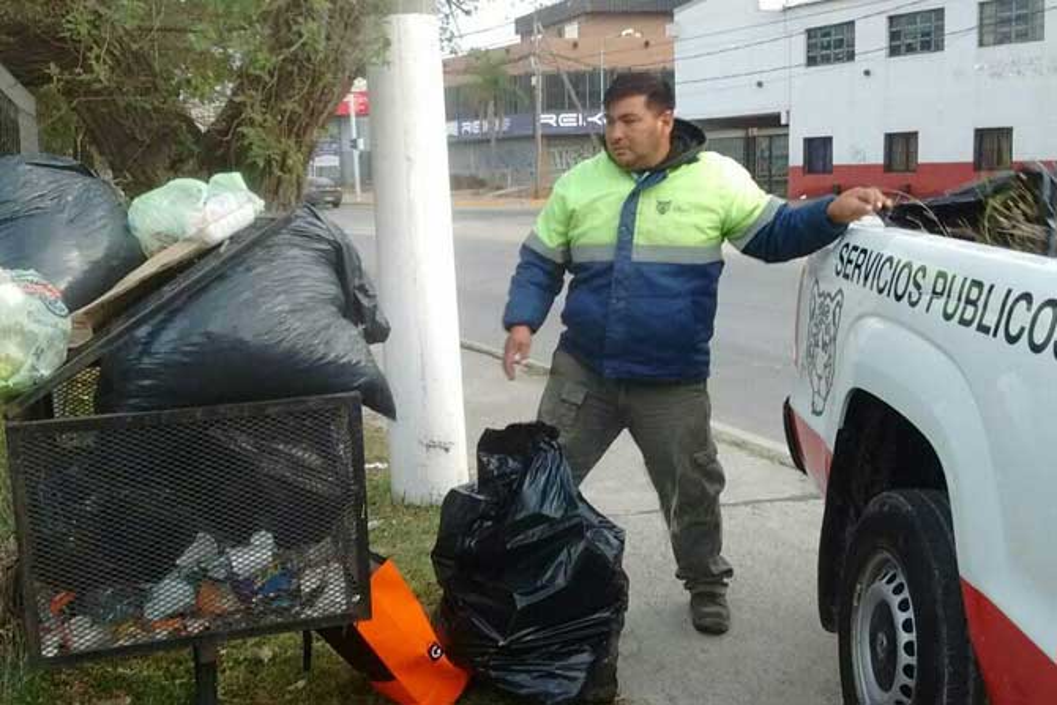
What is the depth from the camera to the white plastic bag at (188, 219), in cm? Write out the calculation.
Opposite edges: (129, 226), (264, 202)
True span parallel to the image plane ≈ 36.2 cm
Span in the image = sqrt((264 - 129)^2 + (226 - 202)^2) = 137 px
Focal length ≈ 1210 px
Distance = focal length * true span / span in the image = 1210 * 36.2 / 137 = 319.7 cm
